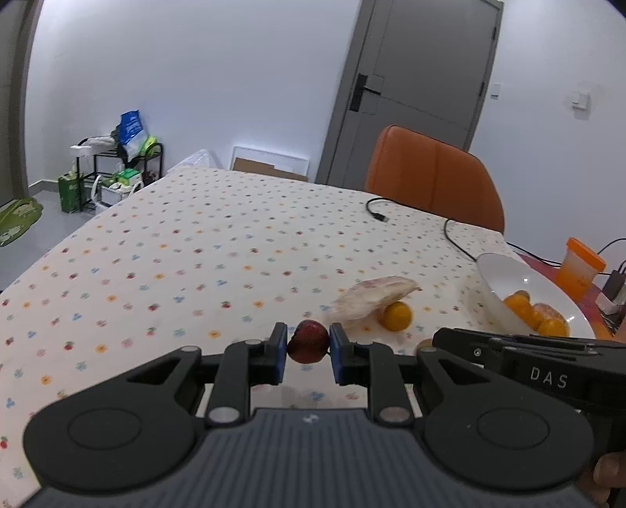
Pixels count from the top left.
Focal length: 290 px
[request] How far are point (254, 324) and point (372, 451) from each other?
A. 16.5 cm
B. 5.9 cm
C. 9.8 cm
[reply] A
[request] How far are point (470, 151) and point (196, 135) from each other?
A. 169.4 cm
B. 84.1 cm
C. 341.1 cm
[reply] A
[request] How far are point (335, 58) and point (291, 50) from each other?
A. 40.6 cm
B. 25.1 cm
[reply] B
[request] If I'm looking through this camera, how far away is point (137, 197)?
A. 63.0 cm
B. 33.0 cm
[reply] B
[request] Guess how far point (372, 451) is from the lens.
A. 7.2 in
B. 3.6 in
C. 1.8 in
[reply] C
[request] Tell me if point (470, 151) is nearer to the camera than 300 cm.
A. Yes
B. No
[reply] A
